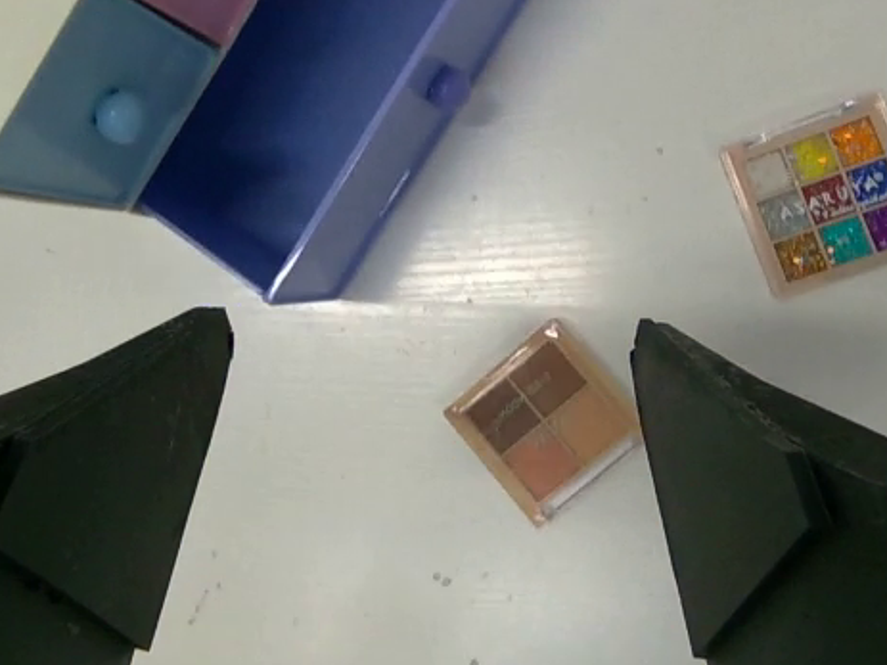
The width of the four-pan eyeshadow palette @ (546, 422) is 6.8 cm.
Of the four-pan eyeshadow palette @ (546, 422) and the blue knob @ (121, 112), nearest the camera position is the blue knob.
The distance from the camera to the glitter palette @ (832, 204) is 32.4 cm.
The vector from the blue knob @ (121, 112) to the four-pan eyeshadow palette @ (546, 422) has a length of 21.7 cm.
